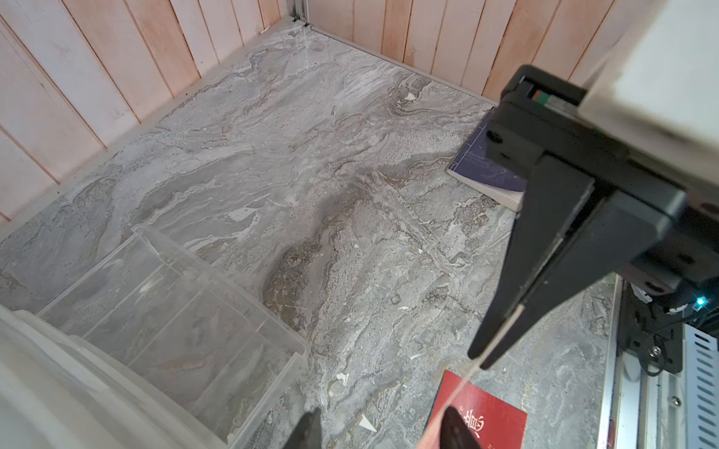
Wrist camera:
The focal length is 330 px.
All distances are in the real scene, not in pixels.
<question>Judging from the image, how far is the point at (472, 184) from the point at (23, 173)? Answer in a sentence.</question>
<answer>The distance from the point at (472, 184) to the point at (23, 173) is 0.60 meters.</answer>
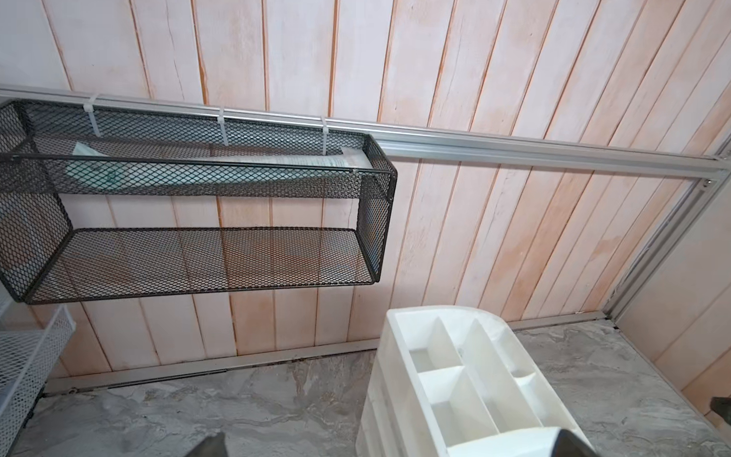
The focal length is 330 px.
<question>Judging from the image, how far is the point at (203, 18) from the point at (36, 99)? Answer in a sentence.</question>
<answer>The distance from the point at (203, 18) to the point at (36, 99) is 0.17 meters.</answer>
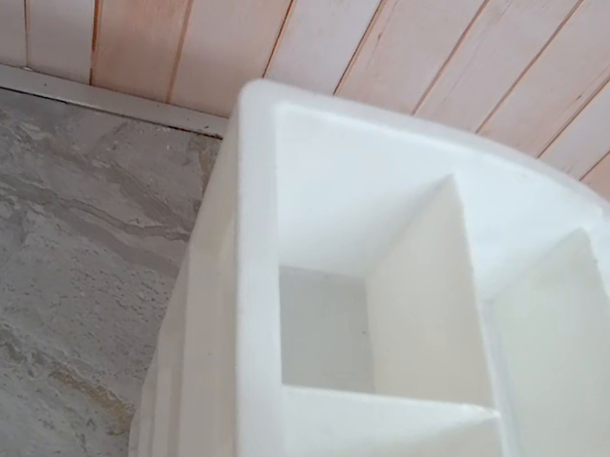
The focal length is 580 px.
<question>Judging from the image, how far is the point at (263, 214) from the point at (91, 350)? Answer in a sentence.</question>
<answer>The distance from the point at (263, 214) to the point at (91, 350) is 0.27 meters.</answer>
